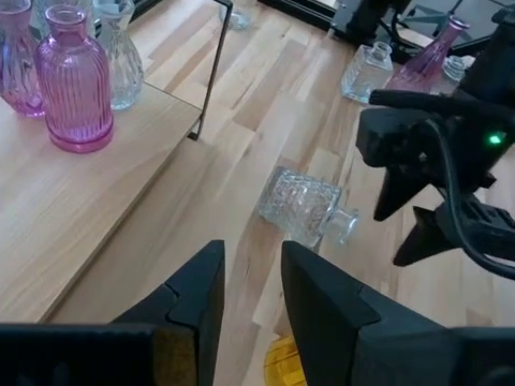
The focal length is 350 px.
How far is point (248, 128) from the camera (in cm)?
49.5
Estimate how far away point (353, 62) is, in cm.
58.5
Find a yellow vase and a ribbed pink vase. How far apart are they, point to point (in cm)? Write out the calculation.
Yellow vase: pixel (278, 362), depth ≈ 31.2 cm
Ribbed pink vase: pixel (70, 58), depth ≈ 28.3 cm
Offset across the image ≈ 31.6 cm
Depth offset = 31.2 - 28.3 = 2.9 cm
Distance = sqrt(offset across the image^2 + depth offset^2) = sqrt(31.6^2 + 2.9^2) = 31.7 cm
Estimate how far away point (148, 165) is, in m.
0.363
